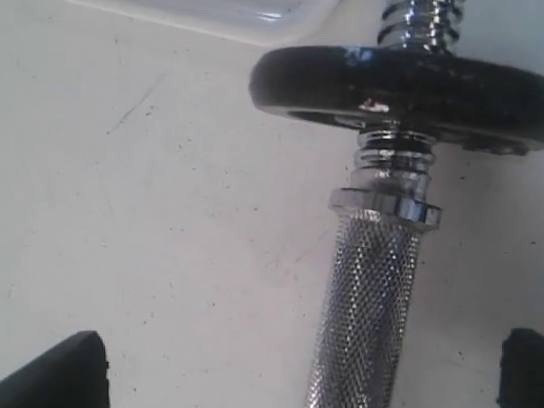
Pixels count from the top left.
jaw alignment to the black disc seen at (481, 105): right 3.7 centimeters, then up 5.8 centimeters
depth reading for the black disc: 11.1 centimeters
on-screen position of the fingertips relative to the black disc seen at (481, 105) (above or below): below
